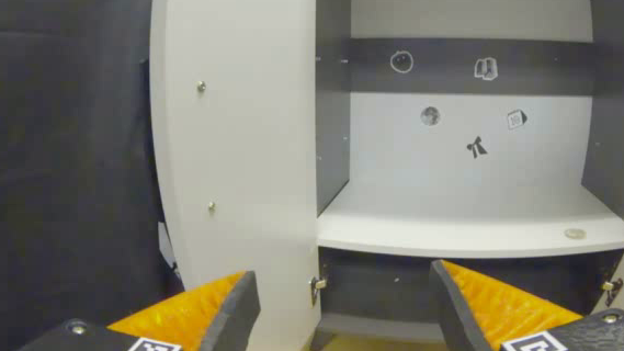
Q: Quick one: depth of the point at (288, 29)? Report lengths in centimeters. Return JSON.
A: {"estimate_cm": 35}
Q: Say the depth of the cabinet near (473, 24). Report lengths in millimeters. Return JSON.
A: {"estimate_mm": 570}
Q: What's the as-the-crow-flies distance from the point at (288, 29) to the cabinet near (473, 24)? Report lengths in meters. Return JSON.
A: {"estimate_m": 0.43}
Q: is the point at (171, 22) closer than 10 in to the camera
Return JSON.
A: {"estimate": true}
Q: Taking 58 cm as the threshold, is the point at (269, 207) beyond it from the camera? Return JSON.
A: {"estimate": false}
